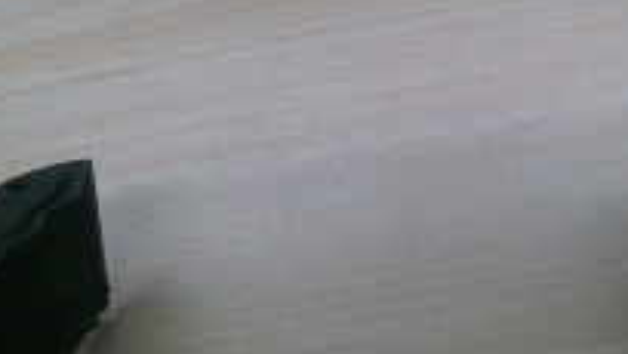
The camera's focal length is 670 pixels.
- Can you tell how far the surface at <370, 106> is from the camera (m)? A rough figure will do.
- 0.13 m.
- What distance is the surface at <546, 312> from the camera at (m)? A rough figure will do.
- 0.11 m.
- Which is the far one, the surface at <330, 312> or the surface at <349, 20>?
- The surface at <349, 20>.
